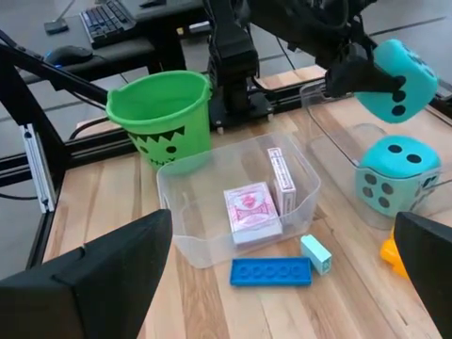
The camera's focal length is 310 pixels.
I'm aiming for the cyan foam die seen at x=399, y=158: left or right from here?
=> right
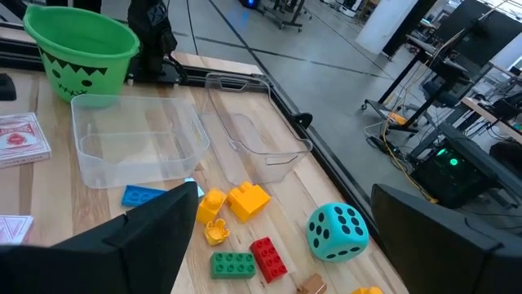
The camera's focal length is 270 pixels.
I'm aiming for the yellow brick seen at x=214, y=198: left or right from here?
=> left
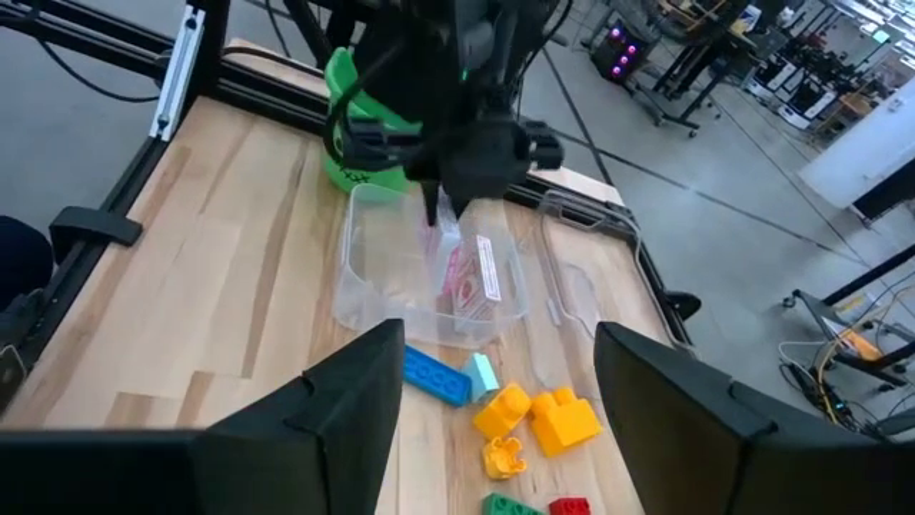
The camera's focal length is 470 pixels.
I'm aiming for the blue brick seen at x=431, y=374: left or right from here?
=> left
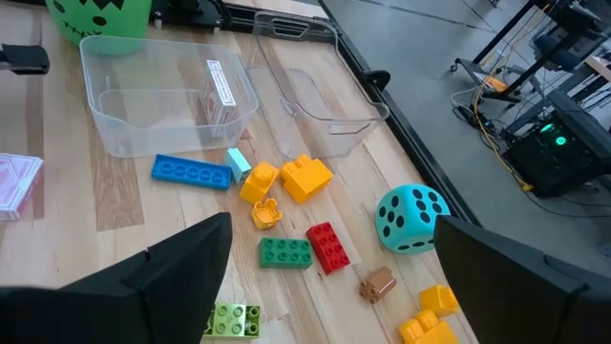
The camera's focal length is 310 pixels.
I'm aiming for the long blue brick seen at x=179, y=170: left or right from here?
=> left
